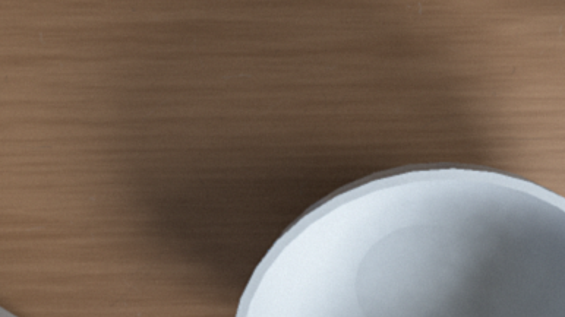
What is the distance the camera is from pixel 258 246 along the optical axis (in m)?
0.25

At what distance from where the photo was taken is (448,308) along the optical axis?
9.78 inches

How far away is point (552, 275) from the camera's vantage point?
22.8cm

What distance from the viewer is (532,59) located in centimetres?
21.9

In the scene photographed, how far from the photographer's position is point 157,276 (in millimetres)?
257

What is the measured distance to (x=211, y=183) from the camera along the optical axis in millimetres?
242

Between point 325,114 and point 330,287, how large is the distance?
6.3cm

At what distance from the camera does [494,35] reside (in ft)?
0.71

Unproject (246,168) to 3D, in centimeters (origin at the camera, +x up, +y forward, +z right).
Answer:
(-0.4, 24.0, -1.2)

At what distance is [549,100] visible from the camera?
223 millimetres

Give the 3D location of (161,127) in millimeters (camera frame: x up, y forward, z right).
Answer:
(10, 237, -40)

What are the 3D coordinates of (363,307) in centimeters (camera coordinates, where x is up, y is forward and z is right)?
(-5.4, 25.1, 2.9)

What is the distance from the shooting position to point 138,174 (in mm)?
243
